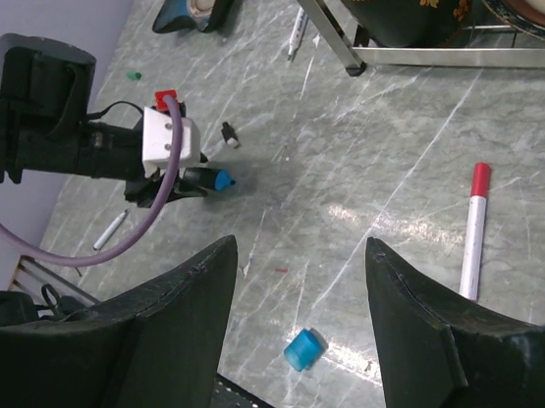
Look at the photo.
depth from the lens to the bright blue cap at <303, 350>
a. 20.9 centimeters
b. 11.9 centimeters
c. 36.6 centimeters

c

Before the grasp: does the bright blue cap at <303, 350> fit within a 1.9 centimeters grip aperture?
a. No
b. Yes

a

